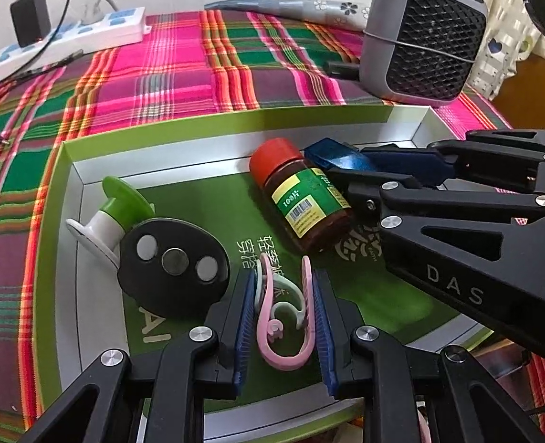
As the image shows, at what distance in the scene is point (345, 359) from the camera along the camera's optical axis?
7.2 cm

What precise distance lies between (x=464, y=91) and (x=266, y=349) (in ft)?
1.28

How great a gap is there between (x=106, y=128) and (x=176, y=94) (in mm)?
60

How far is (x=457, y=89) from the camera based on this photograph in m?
0.22

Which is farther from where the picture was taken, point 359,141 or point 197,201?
point 359,141

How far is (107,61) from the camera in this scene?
0.23m

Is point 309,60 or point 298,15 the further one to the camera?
point 298,15

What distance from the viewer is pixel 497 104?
2.408 ft

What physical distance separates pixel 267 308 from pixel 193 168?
94mm

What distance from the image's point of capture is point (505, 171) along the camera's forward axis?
0.10m

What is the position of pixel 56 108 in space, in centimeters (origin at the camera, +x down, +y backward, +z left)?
(-9.0, -18.4, 18.3)

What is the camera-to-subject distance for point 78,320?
0.11m

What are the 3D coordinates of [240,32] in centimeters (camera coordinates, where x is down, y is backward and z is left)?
(-22.1, -29.4, 4.0)

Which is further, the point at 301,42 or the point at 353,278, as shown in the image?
the point at 301,42

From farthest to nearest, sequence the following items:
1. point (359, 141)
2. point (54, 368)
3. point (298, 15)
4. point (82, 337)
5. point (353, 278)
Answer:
point (298, 15), point (359, 141), point (353, 278), point (82, 337), point (54, 368)

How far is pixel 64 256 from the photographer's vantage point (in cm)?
11.1

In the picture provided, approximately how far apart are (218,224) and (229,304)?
0.06 metres

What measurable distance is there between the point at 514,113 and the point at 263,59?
95.0 centimetres

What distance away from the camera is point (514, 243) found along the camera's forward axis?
57mm

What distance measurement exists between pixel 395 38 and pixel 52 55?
0.36 meters

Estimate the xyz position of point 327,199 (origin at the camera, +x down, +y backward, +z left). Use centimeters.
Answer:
(-0.9, -12.4, -2.4)

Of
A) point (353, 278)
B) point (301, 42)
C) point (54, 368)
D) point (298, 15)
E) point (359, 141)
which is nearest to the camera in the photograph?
point (54, 368)

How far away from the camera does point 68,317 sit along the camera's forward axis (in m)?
0.10
